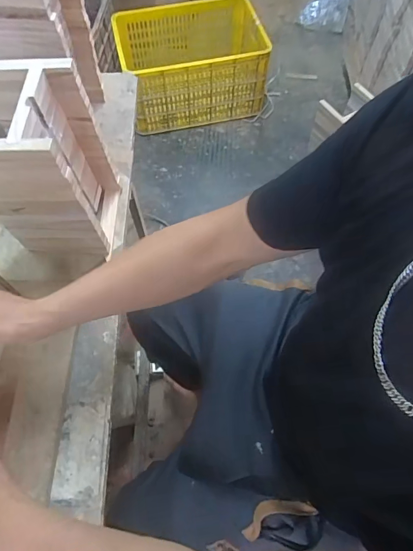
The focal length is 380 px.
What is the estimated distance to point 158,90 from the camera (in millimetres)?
1547

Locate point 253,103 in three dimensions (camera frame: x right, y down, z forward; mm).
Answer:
(202, -745, 1676)

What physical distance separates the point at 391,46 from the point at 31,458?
63.33 inches

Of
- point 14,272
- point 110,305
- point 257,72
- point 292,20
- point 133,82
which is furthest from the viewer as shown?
point 292,20

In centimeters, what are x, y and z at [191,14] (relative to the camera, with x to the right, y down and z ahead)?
(-6.2, -108.7, 161.5)

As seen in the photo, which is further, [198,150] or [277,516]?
[198,150]

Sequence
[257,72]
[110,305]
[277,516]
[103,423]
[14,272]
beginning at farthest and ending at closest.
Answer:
[257,72], [14,272], [103,423], [277,516], [110,305]

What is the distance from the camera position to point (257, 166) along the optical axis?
5.354ft

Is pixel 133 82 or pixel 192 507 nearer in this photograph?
pixel 192 507

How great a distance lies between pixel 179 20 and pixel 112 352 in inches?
61.41

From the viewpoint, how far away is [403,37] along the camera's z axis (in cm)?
127.0

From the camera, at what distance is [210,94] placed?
5.285 ft

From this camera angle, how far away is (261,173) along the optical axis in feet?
5.273

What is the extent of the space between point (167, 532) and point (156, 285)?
414mm

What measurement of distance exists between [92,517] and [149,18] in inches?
69.23

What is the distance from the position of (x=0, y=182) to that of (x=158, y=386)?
34.44 inches

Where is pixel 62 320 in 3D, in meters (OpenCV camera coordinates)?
(-0.174, 0.054, 0.462)

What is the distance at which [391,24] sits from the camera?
133.7cm

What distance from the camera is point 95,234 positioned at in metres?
0.636

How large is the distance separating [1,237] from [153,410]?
729 millimetres

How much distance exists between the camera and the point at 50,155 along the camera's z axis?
0.467m

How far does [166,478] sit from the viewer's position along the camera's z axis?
0.625m

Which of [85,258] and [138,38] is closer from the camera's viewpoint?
[85,258]
